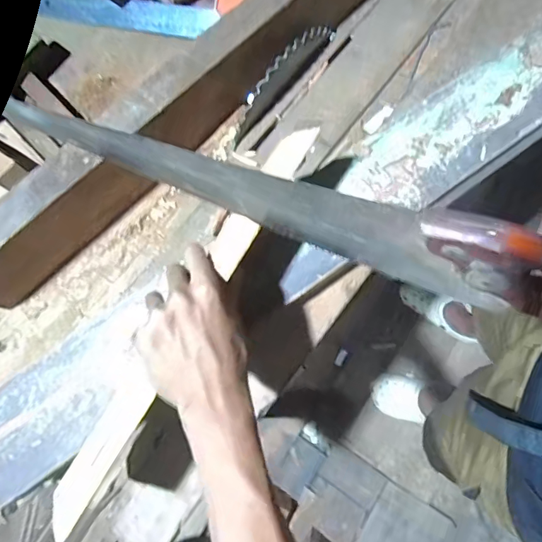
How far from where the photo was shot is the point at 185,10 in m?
0.608

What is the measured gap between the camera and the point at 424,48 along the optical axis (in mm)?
598

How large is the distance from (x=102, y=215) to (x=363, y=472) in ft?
3.425

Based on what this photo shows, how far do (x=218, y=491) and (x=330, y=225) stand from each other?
0.200 metres

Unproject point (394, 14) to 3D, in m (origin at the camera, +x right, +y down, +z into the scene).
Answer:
(0.176, -0.368, 0.617)

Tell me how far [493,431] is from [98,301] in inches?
17.83

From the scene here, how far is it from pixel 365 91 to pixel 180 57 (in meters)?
0.257

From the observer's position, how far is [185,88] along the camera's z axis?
48.5 cm

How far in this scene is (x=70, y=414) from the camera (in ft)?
1.597

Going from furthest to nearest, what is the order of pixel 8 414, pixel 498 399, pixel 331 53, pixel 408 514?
1. pixel 408 514
2. pixel 331 53
3. pixel 498 399
4. pixel 8 414

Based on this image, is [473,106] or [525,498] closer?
[525,498]

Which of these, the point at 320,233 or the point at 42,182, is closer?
the point at 320,233

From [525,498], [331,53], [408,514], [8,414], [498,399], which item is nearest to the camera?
[525,498]

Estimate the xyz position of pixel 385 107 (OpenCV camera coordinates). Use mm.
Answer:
(153, -218, 583)

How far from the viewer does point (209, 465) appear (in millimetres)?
332

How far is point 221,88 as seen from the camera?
51.4cm

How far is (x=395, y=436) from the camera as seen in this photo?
1.267 meters

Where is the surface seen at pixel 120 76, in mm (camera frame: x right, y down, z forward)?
(-207, -269, 617)

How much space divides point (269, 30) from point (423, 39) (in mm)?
238

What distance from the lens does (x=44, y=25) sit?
0.641m

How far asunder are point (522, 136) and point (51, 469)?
2.008 feet

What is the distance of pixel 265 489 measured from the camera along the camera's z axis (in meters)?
0.317

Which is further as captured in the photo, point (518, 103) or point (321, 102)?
point (321, 102)
